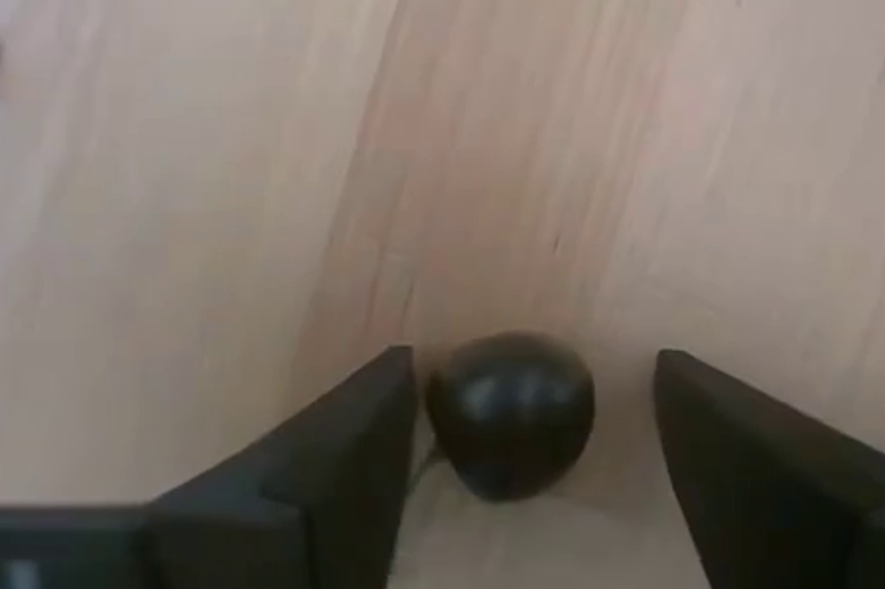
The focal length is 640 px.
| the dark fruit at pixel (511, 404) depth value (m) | 0.097 |
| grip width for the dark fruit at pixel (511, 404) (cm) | 2.6 |
